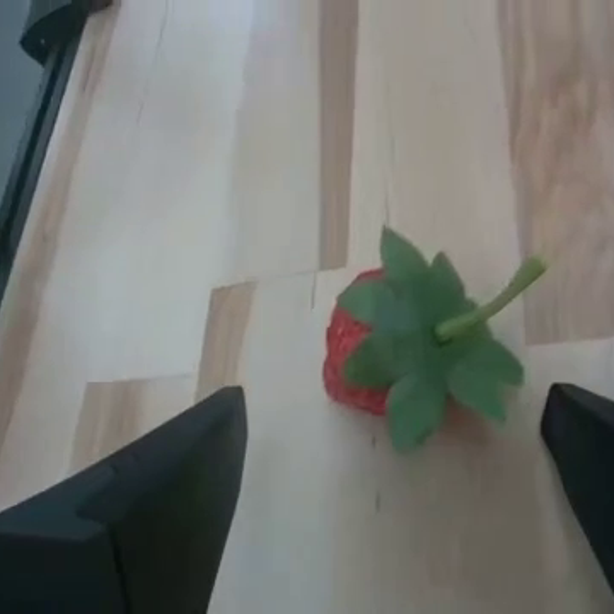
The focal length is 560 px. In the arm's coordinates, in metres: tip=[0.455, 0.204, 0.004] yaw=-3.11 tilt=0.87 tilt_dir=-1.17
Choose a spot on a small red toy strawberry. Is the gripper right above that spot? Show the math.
Small red toy strawberry: at (418, 359)
Going straight down, the gripper lands at: (400, 404)
Gap right in the image ≈ 0.004 m
Gap up in the image ≈ 0.008 m
Image right, in the arm's axes = (cos(yaw), sin(yaw)) = (cos(-3.11), sin(-3.11)) = (-1.000, -0.032)
Image up, in the arm's axes = (-sin(yaw), cos(yaw)) = (0.032, -1.000)
Move = gap right * image right + gap up * image up = 0.004 * (-1.000, -0.032) + 0.008 * (0.032, -1.000) = (-0.004, -0.008) m
Target = tip + move = (0.455, 0.204) + (-0.004, -0.008) = (0.451, 0.196) m
Length of the move = sqrt((-0.004)^2 + (-0.008)^2) = 0.009 m
Lined up (within 0.02 m)? 0.009 < 0.02, so yes
